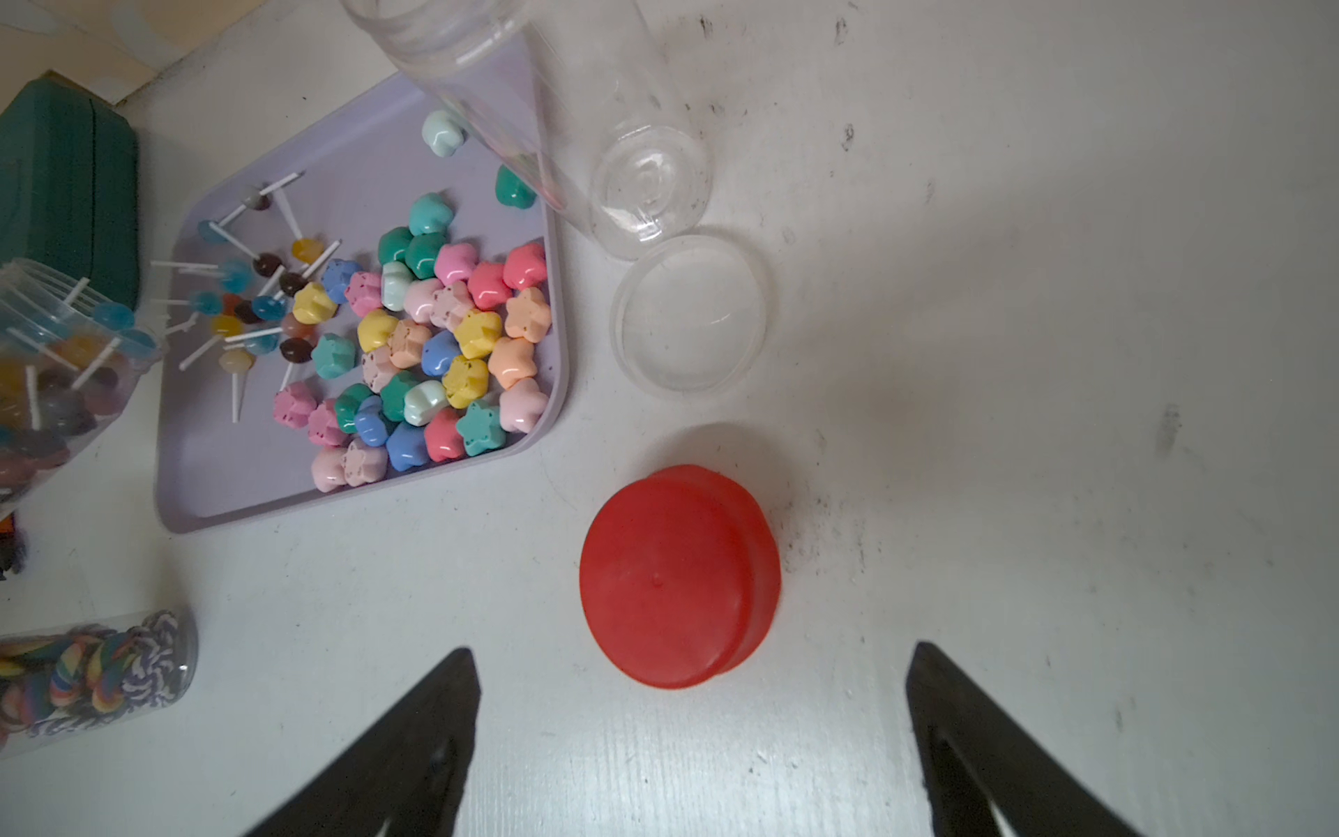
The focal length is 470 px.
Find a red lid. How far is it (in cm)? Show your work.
Location: (681, 562)
Edge pixels: (586, 618), (771, 536)
Size in pixels = √((771 - 586)² + (618 - 536)²) = 202 px
Actual size ≈ 7.1 cm
Depth = focal length × actual size / size in pixels = 470 × 7.1 / 202 = 16.5 cm
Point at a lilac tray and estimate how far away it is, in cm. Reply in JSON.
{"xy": [234, 472], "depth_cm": 28.9}
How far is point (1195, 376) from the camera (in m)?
0.141
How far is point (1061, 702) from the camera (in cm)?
14.1
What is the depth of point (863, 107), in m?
0.189
